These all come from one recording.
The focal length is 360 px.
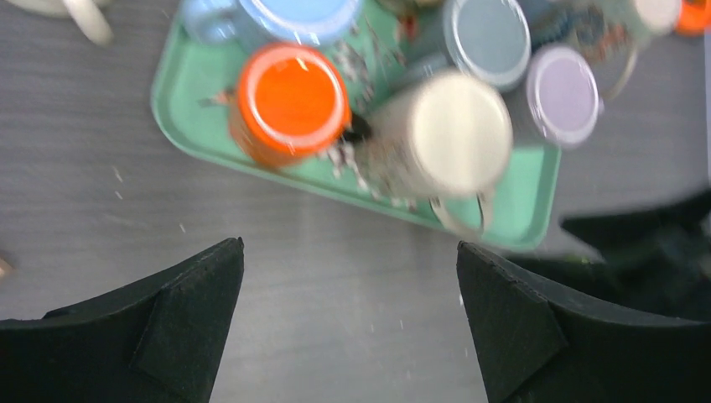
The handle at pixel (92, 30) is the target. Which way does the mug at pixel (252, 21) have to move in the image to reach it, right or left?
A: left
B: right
A
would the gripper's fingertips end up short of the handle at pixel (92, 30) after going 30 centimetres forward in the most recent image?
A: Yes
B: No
B
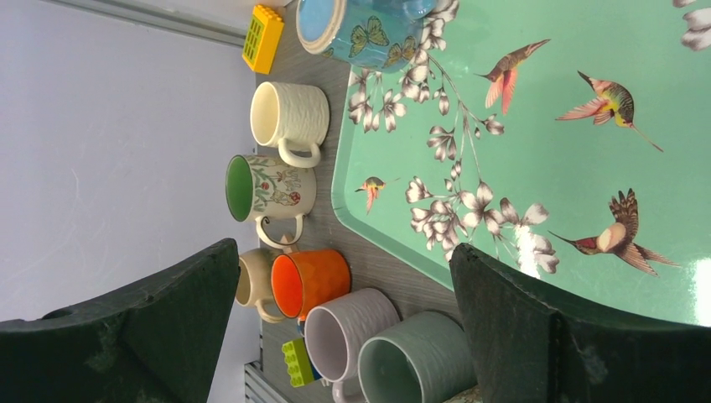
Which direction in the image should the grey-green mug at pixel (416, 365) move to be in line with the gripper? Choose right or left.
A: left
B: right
A
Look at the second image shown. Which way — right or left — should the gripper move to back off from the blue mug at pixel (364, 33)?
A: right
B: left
B
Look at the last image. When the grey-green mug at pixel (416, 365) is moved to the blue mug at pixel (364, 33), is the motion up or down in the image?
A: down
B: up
B
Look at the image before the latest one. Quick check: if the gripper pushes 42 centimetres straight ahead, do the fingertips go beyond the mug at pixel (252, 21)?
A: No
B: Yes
B
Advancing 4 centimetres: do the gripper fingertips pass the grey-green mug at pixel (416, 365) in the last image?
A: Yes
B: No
A
